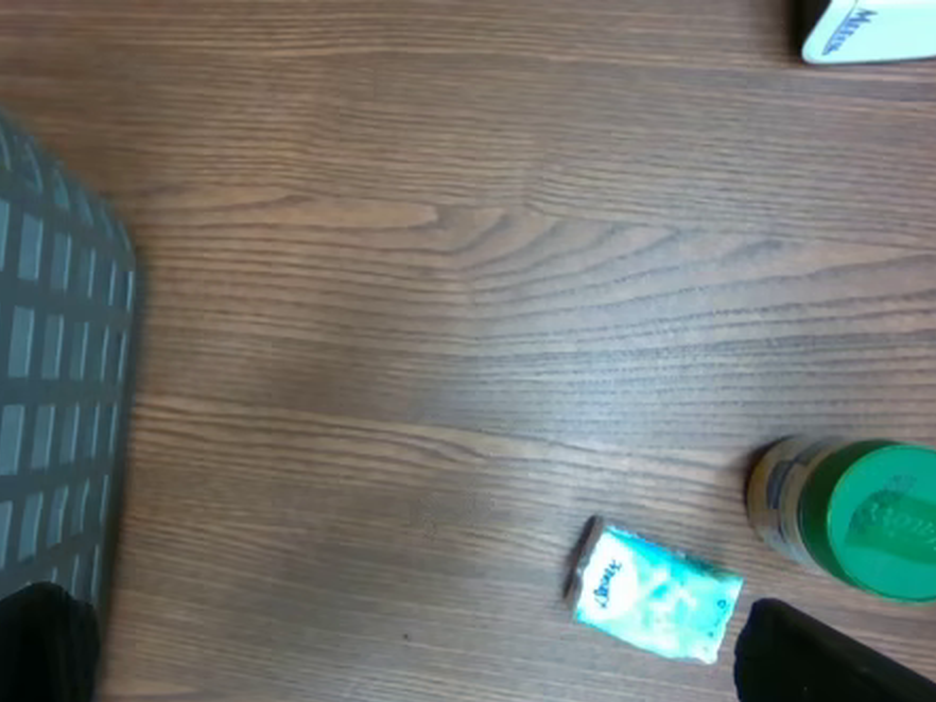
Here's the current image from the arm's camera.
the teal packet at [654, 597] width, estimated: 50mm.
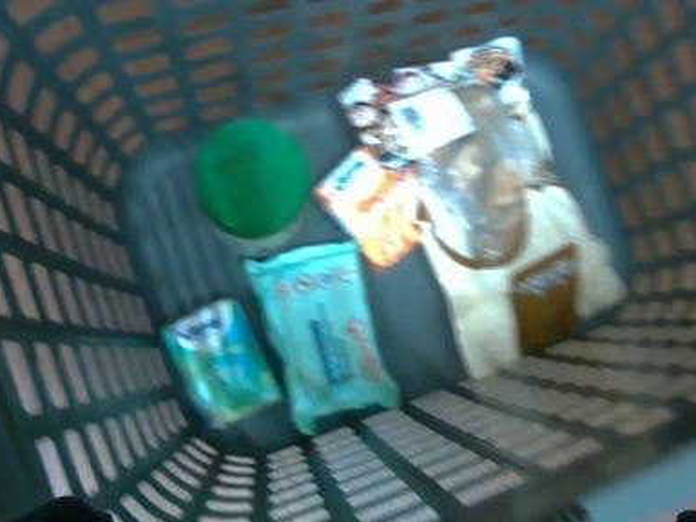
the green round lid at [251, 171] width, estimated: 66mm.
